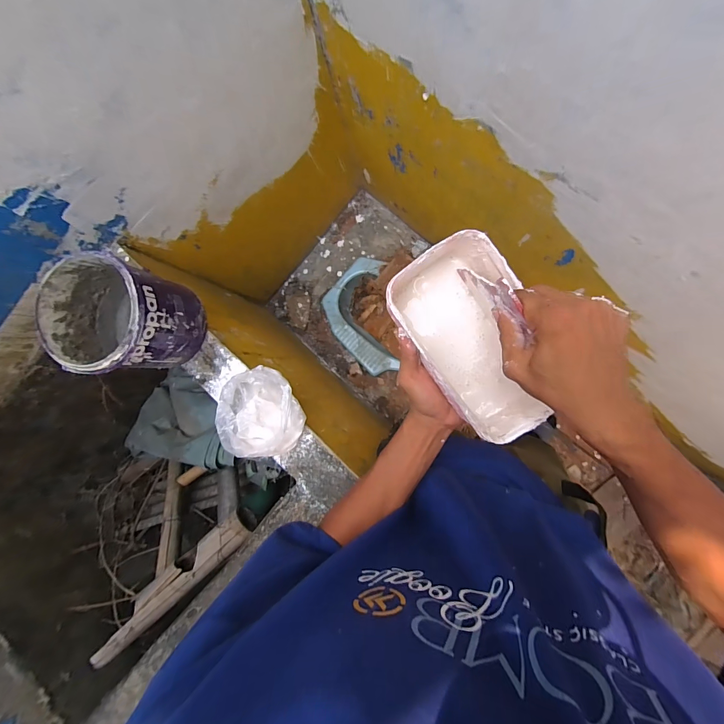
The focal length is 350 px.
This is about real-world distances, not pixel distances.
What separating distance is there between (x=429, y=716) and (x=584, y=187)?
0.696m

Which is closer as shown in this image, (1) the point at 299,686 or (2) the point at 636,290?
(1) the point at 299,686

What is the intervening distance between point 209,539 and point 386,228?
3.828 ft

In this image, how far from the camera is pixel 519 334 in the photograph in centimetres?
28.9

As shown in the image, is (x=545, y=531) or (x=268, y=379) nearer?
(x=545, y=531)

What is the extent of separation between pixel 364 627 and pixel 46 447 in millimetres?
1189

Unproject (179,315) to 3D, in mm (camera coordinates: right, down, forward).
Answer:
(-328, -83, 631)

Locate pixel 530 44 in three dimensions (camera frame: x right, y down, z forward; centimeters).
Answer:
(21.8, -41.2, 45.6)

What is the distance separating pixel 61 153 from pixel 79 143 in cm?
3.3

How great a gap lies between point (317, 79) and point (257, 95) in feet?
0.586

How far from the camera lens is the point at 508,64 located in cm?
50.4

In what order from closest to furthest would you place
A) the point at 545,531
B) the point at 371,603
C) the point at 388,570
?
the point at 371,603 → the point at 388,570 → the point at 545,531

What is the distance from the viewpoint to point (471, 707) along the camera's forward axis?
197 millimetres

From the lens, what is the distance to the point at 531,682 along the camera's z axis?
21.3cm

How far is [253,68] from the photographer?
71.1 centimetres

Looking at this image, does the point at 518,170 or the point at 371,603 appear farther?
the point at 518,170

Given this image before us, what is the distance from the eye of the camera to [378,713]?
19.0 cm

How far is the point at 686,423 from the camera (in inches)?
39.72

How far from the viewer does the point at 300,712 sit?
0.192 meters

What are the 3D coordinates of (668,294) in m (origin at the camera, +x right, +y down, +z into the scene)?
(0.556, -0.122, 0.640)

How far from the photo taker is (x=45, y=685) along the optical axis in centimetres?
76.0

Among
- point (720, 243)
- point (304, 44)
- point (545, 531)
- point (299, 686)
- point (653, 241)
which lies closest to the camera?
point (299, 686)

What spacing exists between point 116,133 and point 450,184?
0.708 m
